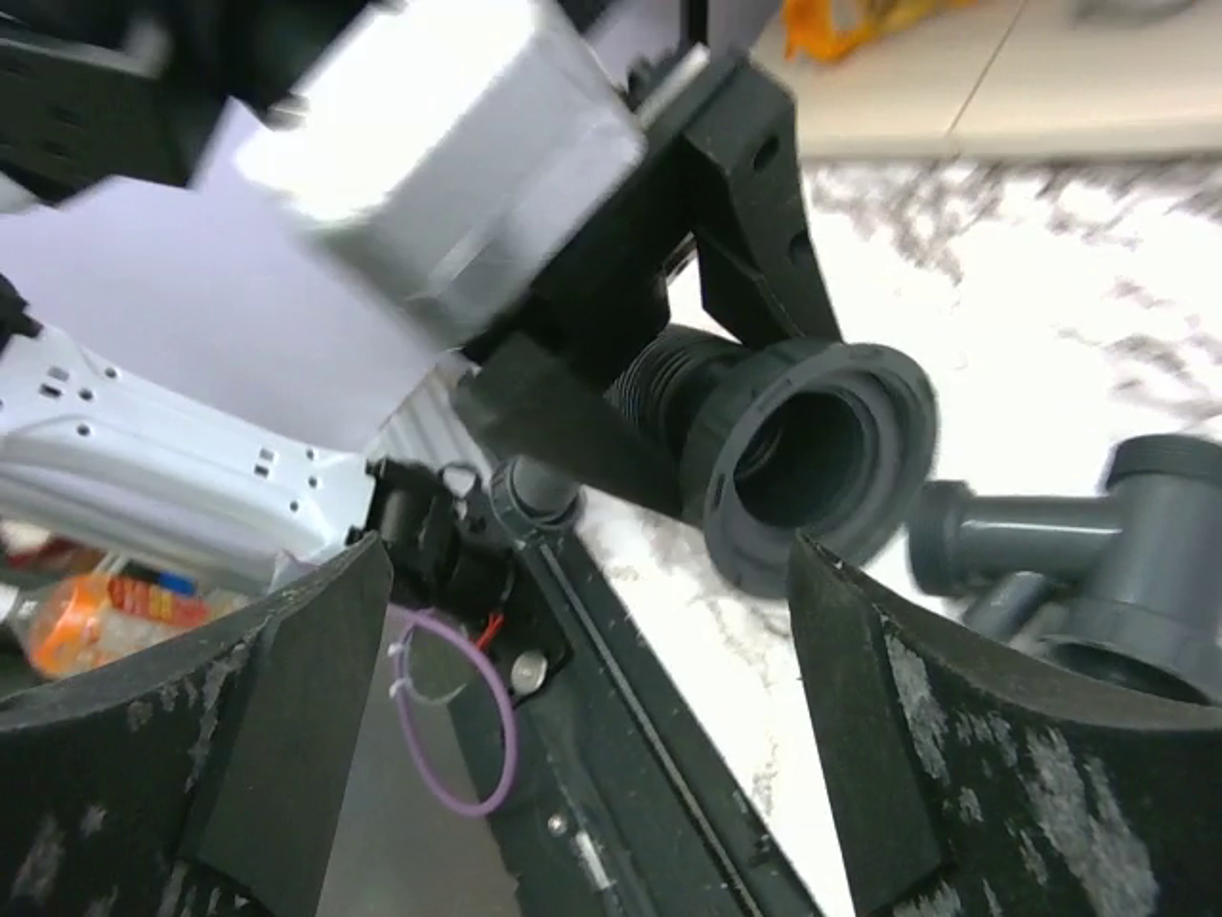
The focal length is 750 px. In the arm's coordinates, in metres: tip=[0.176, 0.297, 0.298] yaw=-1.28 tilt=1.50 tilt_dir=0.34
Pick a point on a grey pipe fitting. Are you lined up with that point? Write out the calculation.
Grey pipe fitting: pixel (1135, 553)
Going straight down, the gripper lands at: (960, 794)
Offset right in the image ≈ 0.100 m
Offset up in the image ≈ 0.067 m
Image right, in the arm's axes = (cos(yaw), sin(yaw)) = (cos(-1.28), sin(-1.28)) = (0.287, -0.958)
Image up, in the arm's axes = (-sin(yaw), cos(yaw)) = (0.958, 0.287)
Move = offset right * image right + offset up * image up = 0.100 * (0.287, -0.958) + 0.067 * (0.958, 0.287) = (0.093, -0.077) m
Goal = tip + move = (0.176, 0.297) + (0.093, -0.077) = (0.269, 0.220) m
Length of the move = sqrt(0.093^2 + (-0.077)^2) = 0.121 m
Lined up (within 0.02 m)? 0.121 >= 0.02, so no
